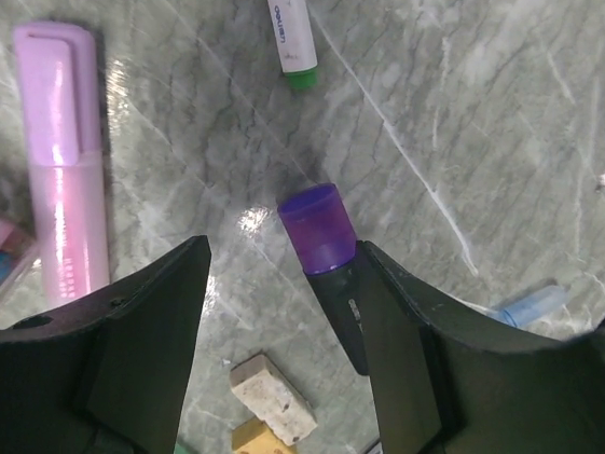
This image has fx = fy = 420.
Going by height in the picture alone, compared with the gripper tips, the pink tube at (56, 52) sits higher.
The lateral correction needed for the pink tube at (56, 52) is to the left.
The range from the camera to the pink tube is 13 centimeters.
